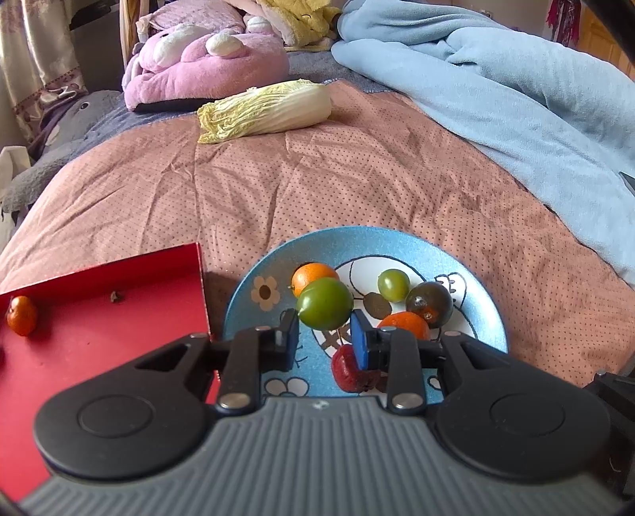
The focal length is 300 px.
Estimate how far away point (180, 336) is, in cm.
20.3
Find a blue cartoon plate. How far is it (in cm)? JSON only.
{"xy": [254, 278], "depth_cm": 22.1}
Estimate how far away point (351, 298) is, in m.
0.156
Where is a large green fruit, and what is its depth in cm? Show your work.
Pixel: (324, 304)
Opposite edges: (312, 328), (337, 278)
Apparent size = √((337 − 312)² + (328 − 278)²) = 56 px
Real size ≈ 2.9 cm
Depth = focal length × real size / apparent size = 300 × 2.9 / 56 = 15.5 cm
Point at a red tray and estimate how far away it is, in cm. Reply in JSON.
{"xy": [99, 337], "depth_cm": 18.9}
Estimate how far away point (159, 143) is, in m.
0.412
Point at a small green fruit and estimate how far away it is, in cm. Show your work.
Pixel: (393, 284)
Opposite edges: (385, 299), (401, 270)
Apparent size = √((401 − 385)² + (299 − 270)²) = 33 px
Real size ≈ 2.7 cm
Depth = focal length × real size / apparent size = 300 × 2.7 / 33 = 24.5 cm
